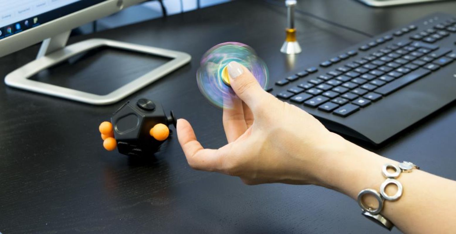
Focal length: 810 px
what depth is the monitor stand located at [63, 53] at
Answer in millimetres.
Roughly 1175 millimetres from the viewpoint.
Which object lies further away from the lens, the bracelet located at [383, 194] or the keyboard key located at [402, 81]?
The keyboard key, by depth.
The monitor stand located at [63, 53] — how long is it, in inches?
It's about 10.1 inches long.
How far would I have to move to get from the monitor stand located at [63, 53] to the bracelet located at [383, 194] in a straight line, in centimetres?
About 59.8 centimetres apart.
